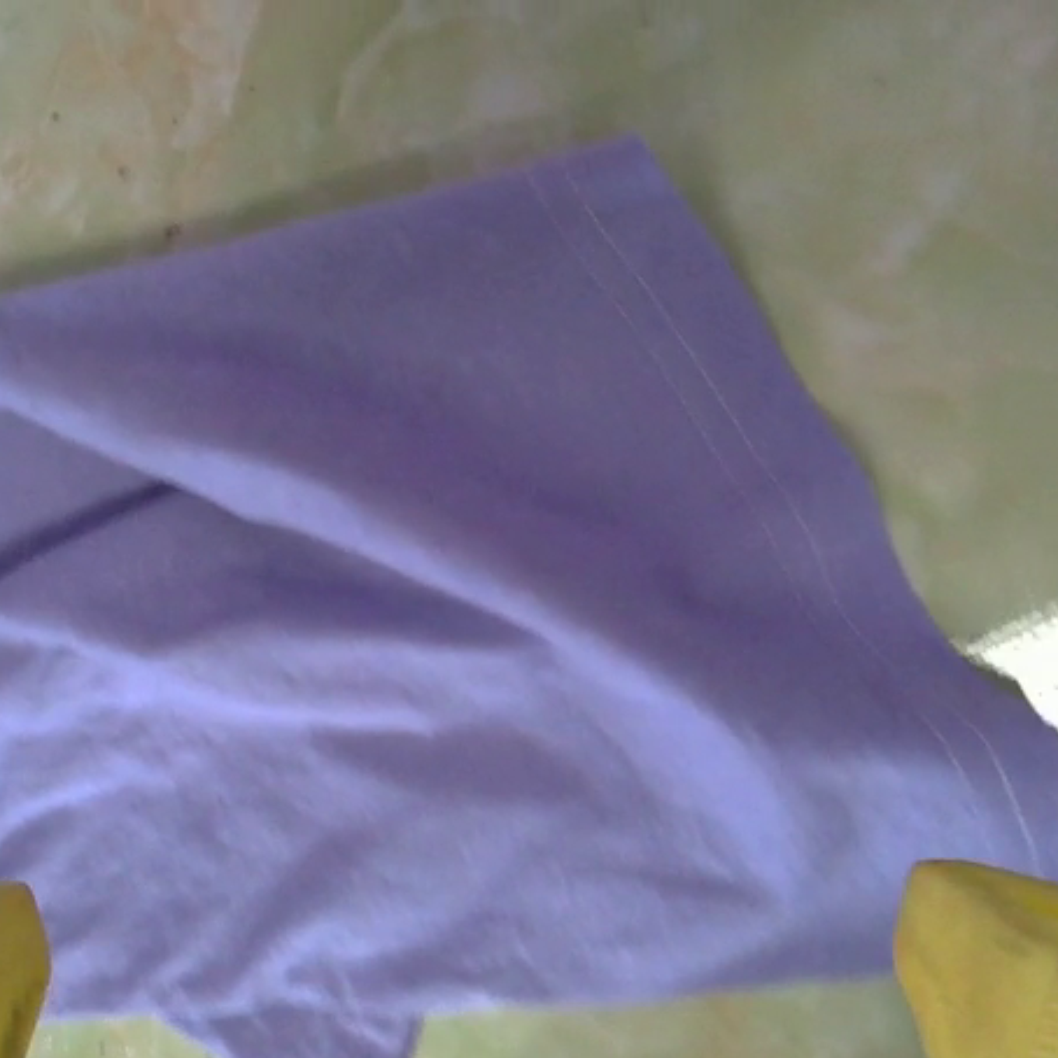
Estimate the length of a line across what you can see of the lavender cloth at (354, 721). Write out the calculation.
Physical size ≈ 19.7 cm
Opposite edges: (218, 247), (438, 1011)
Apparent size = √((438 − 218)² + (1011 − 247)²) = 795 px
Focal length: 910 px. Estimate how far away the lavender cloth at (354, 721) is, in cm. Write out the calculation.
Distance from the camera = focal length × physical size ÷ apparent size = 910 × 19.7 ÷ 795 = 22.5 cm
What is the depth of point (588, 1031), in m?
0.22
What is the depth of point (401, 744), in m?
0.22
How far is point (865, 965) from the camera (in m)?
0.20
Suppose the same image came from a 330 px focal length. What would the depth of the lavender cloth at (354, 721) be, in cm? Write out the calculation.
Distance from the camera = focal length × physical size ÷ apparent size = 330 × 19.7 ÷ 795 = 8.2 cm
